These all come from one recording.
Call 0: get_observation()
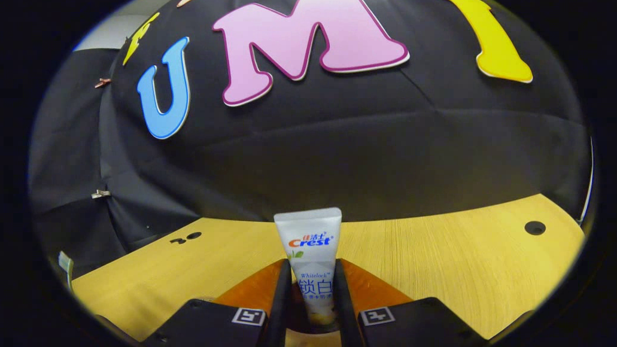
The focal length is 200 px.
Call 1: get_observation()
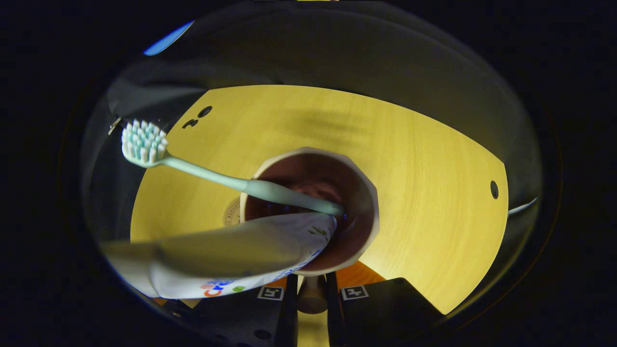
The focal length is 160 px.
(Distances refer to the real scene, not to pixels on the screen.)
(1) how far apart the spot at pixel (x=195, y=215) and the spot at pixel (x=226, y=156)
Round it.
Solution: Approximately 6 inches.
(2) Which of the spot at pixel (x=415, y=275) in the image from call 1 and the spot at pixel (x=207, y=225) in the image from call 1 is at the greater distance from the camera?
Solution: The spot at pixel (x=207, y=225) in the image from call 1 is farther.
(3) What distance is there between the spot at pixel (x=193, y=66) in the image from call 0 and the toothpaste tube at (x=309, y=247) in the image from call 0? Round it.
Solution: Roughly 20 inches.
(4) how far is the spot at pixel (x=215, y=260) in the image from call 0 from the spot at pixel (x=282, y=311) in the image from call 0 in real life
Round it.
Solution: That's roughly 14 inches.
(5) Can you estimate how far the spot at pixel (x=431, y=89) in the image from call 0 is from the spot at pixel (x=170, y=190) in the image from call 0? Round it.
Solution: About 34 inches, straight-line.
